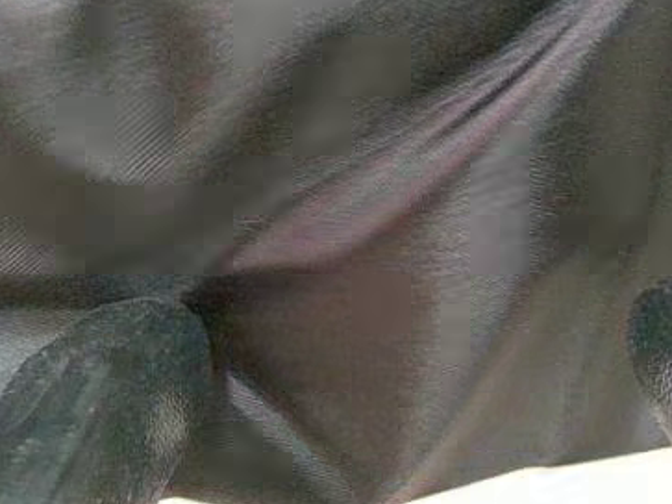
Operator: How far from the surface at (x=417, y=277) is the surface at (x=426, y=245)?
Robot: 5 mm
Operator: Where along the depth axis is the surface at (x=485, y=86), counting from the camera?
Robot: 94 mm
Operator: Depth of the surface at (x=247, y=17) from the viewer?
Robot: 94 mm
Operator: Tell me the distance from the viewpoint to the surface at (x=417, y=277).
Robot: 102 mm
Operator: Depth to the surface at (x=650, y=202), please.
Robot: 109 mm
